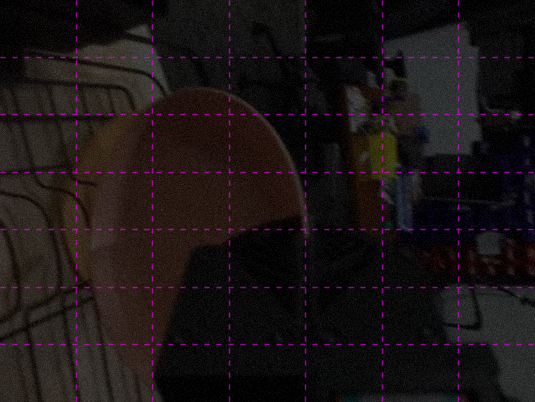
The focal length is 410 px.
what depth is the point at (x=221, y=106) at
Close to 0.211 metres.

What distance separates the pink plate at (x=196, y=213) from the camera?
It's roughly 0.231 metres from the lens.

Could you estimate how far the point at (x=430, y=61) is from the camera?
Maybe 3.512 metres.

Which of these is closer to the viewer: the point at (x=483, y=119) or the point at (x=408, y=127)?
The point at (x=408, y=127) is closer.

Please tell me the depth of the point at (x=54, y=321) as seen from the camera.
The point at (x=54, y=321) sits about 0.333 metres away.

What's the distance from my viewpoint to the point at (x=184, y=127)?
Approximately 0.226 metres.

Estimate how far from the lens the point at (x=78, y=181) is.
It's roughly 0.328 metres from the lens.

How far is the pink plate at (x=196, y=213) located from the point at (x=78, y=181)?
I get 0.145 metres.

